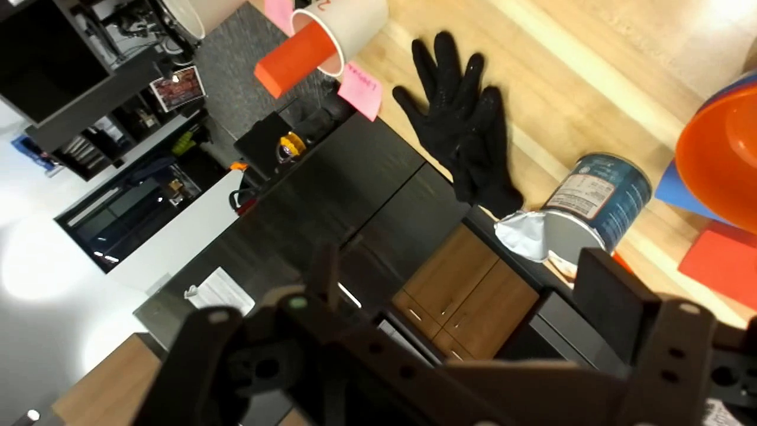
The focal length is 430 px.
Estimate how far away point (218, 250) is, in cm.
229.1
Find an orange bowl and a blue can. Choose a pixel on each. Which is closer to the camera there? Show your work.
Orange bowl: pixel (716, 149), depth ≈ 31.4 cm
Blue can: pixel (595, 205), depth ≈ 38.4 cm
Depths: 31.4 < 38.4
Closer: orange bowl
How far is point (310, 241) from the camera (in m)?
2.48
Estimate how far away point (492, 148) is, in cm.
48.9
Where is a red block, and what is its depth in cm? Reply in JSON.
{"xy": [718, 262], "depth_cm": 36.7}
